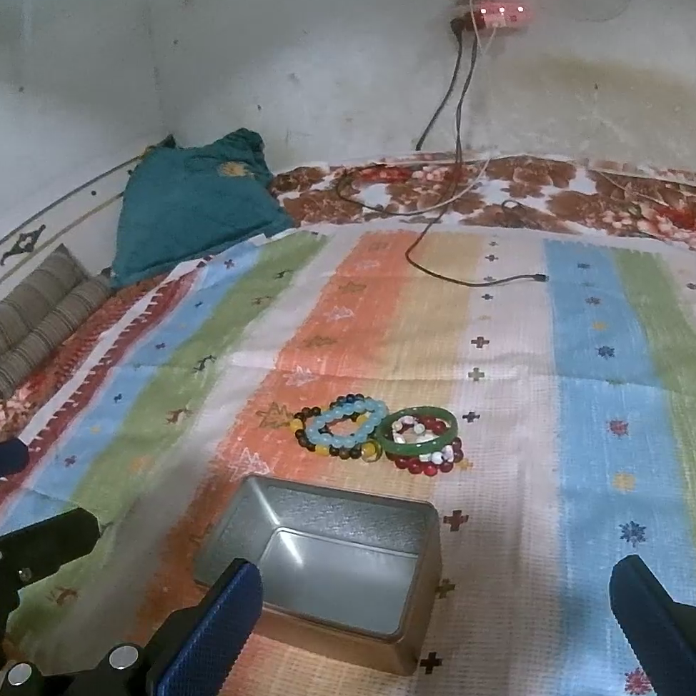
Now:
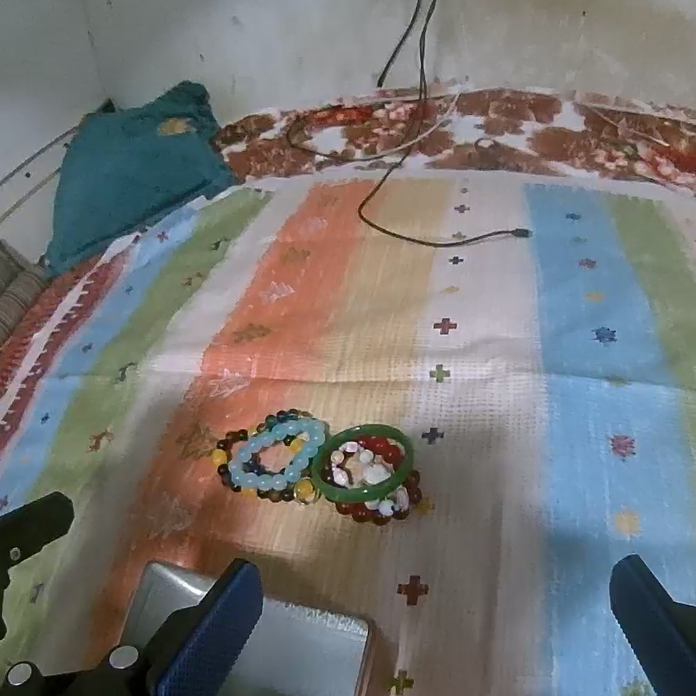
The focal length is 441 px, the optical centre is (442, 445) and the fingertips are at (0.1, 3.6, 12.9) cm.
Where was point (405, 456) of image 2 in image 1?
[450, 428]
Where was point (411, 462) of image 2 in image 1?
[454, 432]
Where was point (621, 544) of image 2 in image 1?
[619, 496]
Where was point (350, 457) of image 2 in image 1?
[407, 428]
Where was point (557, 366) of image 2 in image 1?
[567, 372]
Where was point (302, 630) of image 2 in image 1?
[366, 539]
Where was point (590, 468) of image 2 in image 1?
[593, 442]
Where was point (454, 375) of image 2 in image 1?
[487, 376]
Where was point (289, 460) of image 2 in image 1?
[356, 429]
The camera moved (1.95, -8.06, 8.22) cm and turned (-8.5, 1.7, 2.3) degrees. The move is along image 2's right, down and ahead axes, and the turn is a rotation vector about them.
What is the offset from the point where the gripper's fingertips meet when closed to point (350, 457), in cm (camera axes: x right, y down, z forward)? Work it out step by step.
Match in image 1: (407, 428)
Lens distortion: small
Corrected for the turn = (407, 428) rotated by (8.5, -1.7, -2.3) degrees = (391, 363)
Disparity in y = 363 - 457 = -94 px
Pixels from centre = 363 - 445 = -82 px
Depth = (focal length × move down - pixels from centre × move ahead) / disparity = (441 × (-8.06) - (-82) × 8.22) / (-94) = (-3554.46 - (-674.04)) / (-94) = -2880.42 / (-94) = 30.6 cm
Right of the camera = (x - centre x) × depth / focal length = (350 - 442) × 30.6 / 441 = -6.4 cm
Down from the camera = (y - centre y) × depth / focal length = (457 - 445) × 30.6 / 441 = 0.8 cm
Offset = (right, down, depth) - fingertips = (-6.4, 0.8, 30.6) - (0.1, 3.6, 12.9) = (-6.5, -2.8, 17.7) cm
Between the fingers? no
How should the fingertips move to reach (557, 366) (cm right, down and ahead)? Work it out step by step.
Match in image 1: (567, 372)
Lens distortion: small
Corrected for the turn = (567, 372) rotated by (8.5, -1.7, -2.3) degrees = (553, 299)
Disparity in y = 299 - 366 = -67 px
Pixels from centre = 299 - 445 = -146 px
Depth = (focal length × move down - pixels from centre × move ahead) / disparity = (441 × (-8.06) - (-146) × 8.22) / (-67) = (-3554.46 - (-1200.12)) / (-67) = -2354.34 / (-67) = 35.1 cm
Right of the camera ≈ 9.4 cm
Down from the camera ≈ -6.6 cm
Offset = (right, down, depth) - fingertips = (9.4, -6.6, 35.1) - (0.1, 3.6, 12.9) = (9.3, -10.2, 22.2) cm
Between the fingers? no
